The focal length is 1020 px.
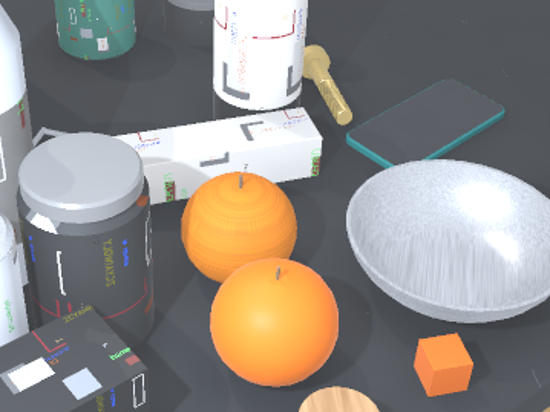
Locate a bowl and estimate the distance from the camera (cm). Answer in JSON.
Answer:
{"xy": [458, 239], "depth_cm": 79.3}

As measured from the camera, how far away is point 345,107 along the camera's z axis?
2.927 feet

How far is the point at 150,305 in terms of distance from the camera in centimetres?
69.1

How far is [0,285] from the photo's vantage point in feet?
1.957

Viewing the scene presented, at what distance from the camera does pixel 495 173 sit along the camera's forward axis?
79.4 centimetres

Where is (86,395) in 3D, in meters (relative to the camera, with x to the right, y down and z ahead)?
(-0.107, 0.108, 0.580)

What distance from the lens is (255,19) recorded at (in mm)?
797

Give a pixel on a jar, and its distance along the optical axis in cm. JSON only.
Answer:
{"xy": [88, 232], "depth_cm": 60.7}

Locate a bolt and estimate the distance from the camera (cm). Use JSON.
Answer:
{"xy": [324, 81], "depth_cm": 92.3}

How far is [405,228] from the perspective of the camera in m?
0.793

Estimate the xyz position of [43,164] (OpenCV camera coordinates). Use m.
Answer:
(-0.141, -0.025, 0.624)

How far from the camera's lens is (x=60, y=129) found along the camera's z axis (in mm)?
884

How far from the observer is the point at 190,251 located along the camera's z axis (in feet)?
2.363
